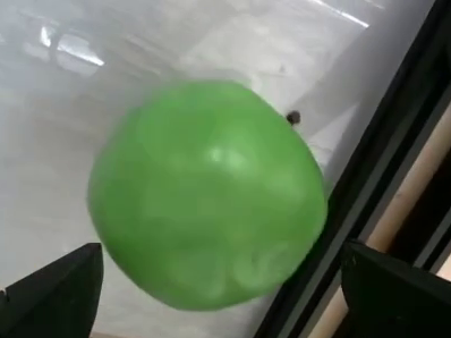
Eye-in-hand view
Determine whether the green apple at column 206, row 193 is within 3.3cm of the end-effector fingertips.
Yes.
